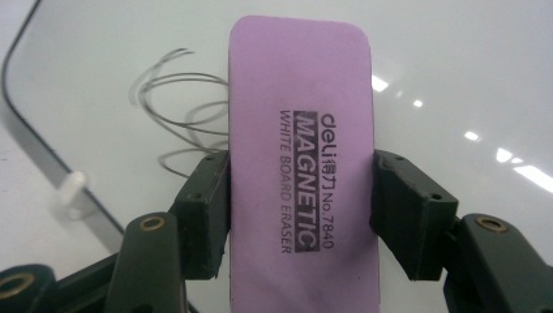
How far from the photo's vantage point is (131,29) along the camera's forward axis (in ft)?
0.550

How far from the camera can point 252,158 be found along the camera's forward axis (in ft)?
0.283

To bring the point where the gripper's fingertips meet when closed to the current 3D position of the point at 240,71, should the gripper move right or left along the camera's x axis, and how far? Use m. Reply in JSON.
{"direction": "left", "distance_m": 0.020}

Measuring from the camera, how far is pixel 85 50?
7.01 inches

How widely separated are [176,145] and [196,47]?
53 mm

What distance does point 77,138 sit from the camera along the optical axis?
17.3 cm

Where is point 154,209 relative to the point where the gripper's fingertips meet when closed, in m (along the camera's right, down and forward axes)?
(-0.073, 0.022, 0.038)

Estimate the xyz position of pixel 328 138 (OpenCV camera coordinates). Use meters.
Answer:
(0.016, -0.005, 0.089)

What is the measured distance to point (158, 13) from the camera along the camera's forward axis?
162mm

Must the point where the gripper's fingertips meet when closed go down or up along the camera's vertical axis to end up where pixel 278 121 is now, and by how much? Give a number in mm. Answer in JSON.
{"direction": "up", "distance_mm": 17}

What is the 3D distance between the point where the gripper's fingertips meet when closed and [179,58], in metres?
0.096

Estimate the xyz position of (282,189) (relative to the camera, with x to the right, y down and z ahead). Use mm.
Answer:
(2, 10, 87)

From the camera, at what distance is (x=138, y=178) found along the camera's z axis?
155 mm

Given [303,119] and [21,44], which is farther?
[21,44]

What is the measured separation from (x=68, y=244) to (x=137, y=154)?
0.243ft

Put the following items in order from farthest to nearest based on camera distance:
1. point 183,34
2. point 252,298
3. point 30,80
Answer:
point 30,80
point 183,34
point 252,298

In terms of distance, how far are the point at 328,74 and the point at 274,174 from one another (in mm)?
36

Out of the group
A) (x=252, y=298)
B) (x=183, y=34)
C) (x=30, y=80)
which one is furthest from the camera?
(x=30, y=80)

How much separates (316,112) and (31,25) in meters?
0.226

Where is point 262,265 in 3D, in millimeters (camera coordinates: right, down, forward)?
(-4, 33, 84)

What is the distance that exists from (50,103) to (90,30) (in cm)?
5.4

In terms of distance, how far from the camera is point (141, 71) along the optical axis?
162 millimetres

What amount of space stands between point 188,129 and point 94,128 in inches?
2.63

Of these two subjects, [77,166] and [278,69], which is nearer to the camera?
[278,69]

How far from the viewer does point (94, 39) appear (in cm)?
17.7

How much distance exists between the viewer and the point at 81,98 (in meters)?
0.175

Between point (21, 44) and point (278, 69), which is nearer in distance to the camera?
point (278, 69)
